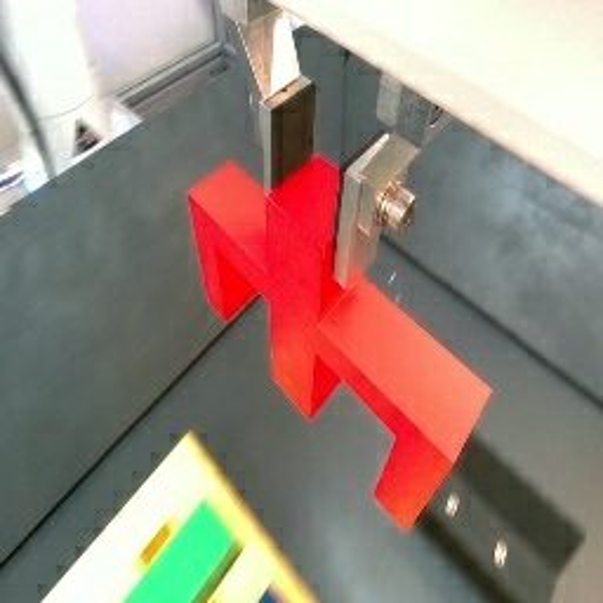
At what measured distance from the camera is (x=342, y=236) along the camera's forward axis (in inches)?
4.98

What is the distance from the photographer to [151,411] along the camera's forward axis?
0.427 m

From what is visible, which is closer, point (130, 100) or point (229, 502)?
point (229, 502)

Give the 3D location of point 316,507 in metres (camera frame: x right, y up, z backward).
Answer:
(0.023, -0.156, -0.375)

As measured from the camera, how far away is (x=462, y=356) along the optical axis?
46.1 cm

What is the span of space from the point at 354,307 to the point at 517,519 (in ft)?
1.017

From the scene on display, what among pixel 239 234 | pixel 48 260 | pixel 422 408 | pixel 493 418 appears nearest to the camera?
pixel 422 408

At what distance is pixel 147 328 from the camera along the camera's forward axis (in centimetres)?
42.0

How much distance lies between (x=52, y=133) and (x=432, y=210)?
1.663ft

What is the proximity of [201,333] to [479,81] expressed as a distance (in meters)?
0.421

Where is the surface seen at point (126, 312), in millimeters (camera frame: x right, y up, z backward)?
(-187, -7, -408)

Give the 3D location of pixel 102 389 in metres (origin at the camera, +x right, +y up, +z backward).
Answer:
(-0.206, -0.069, -0.394)

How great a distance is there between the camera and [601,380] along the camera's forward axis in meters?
0.422

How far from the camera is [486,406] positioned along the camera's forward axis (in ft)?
1.406

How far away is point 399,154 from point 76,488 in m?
0.418

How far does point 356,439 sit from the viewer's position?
41.0 centimetres

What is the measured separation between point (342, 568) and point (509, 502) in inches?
6.71

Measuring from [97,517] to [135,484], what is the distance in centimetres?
4.1

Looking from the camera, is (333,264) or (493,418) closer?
(333,264)

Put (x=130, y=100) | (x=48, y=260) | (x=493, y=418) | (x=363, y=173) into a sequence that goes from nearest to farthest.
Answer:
(x=363, y=173) < (x=48, y=260) < (x=493, y=418) < (x=130, y=100)

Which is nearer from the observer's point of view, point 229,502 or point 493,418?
point 229,502

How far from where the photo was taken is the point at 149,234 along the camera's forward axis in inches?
16.62

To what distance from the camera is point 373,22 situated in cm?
7.6
